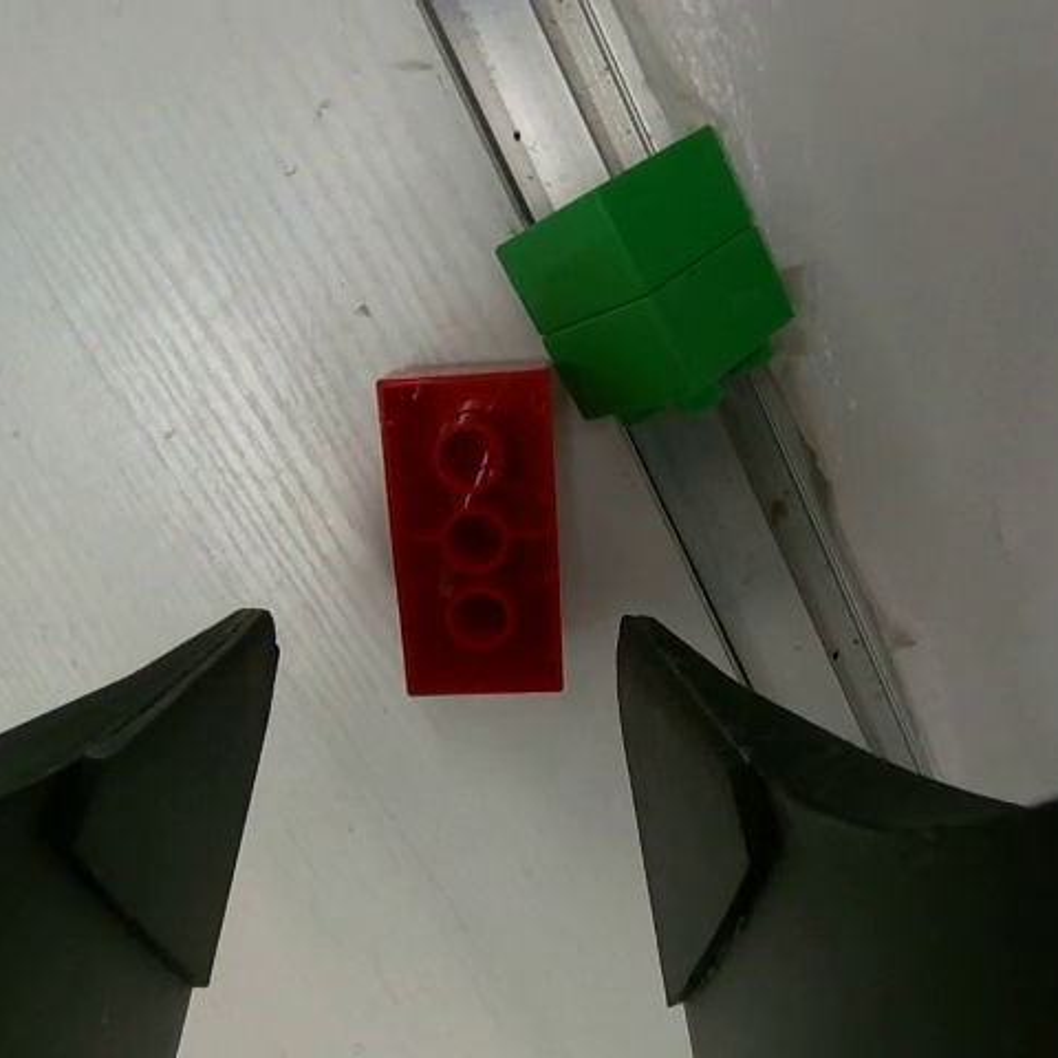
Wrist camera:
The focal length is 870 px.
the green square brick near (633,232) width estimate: 2 centimeters
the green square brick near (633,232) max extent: 4 centimeters
